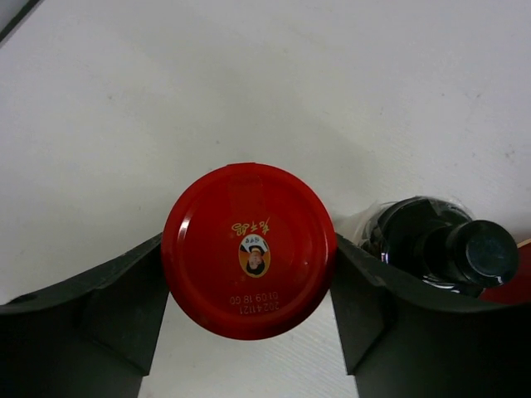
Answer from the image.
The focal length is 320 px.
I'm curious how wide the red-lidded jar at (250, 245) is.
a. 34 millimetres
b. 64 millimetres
b
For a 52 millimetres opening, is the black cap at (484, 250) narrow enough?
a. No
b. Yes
b
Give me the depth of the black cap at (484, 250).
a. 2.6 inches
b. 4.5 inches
b
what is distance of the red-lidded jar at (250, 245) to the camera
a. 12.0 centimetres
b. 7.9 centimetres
a
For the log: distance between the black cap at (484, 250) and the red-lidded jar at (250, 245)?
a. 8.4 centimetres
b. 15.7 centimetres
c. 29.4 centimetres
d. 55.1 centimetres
a
